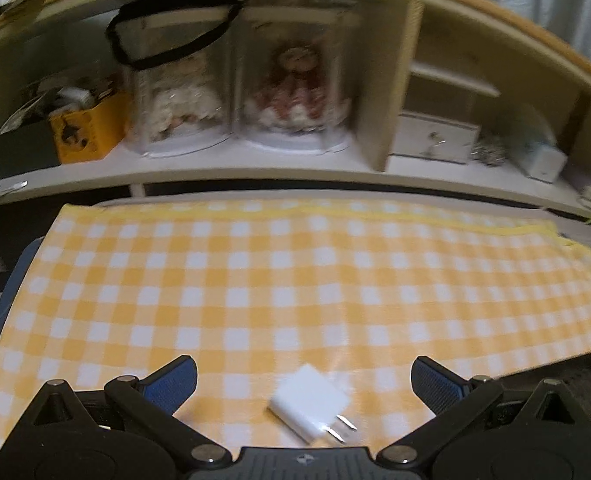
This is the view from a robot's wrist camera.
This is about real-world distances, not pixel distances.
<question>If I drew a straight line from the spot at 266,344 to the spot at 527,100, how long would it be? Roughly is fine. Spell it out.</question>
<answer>Seventy-nine centimetres</answer>
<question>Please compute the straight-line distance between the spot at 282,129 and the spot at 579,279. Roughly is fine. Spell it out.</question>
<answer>Forty-nine centimetres</answer>
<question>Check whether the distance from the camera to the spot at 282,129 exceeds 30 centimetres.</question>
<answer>Yes</answer>
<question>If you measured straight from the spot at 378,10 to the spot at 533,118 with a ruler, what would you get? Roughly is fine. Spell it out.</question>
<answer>Forty-one centimetres</answer>
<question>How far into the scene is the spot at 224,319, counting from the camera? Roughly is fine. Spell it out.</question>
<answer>Twenty-five centimetres</answer>
